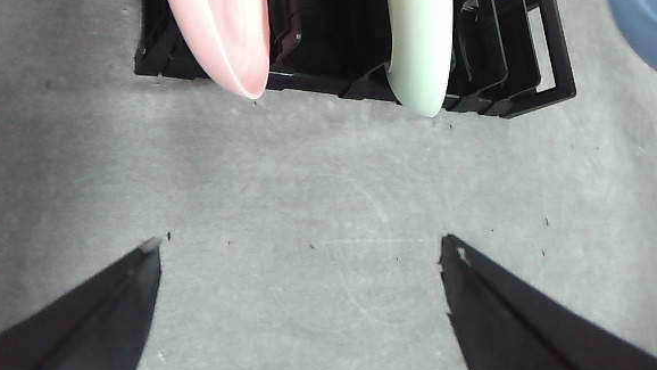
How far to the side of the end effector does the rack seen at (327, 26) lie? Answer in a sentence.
That's 2.2 centimeters right.
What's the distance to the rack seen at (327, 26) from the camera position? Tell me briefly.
Around 44.7 centimeters.
